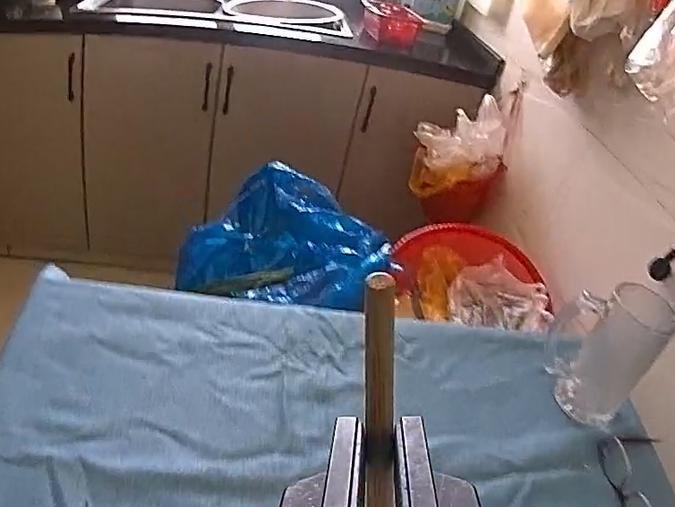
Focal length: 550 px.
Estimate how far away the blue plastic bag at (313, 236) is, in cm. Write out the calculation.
Actual size ≈ 29.0 cm
Opposite edges: (208, 223), (388, 246)
Apparent size = √((388 − 208)² + (246 − 223)²) = 181 px
Depth = focal length × actual size / apparent size = 550 × 29.0 / 181 = 88.1 cm
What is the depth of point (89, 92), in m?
1.214
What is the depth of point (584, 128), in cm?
97.3
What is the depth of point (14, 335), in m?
0.458
